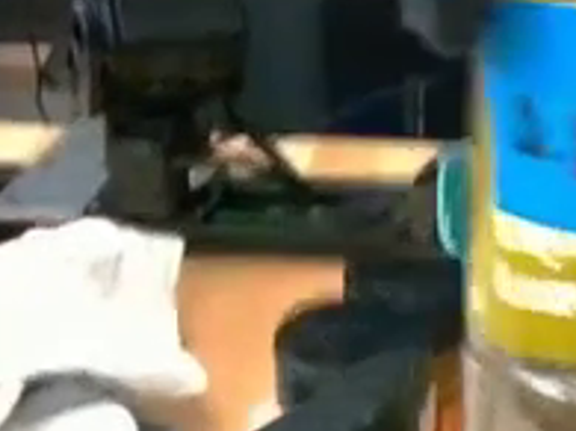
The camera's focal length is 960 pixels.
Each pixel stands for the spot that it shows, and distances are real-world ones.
A straight line from the point at (36, 172) to the point at (199, 13) would be 16 centimeters long.
In this image, the depth of the point at (28, 417) is roughly 36 centimeters.
The distance from the camera to the point at (51, 394) is 37 centimeters.
The depth at the point at (544, 284) is 10 centimeters.
For the point at (51, 187) versus the point at (199, 13), closer to the camera is the point at (199, 13).
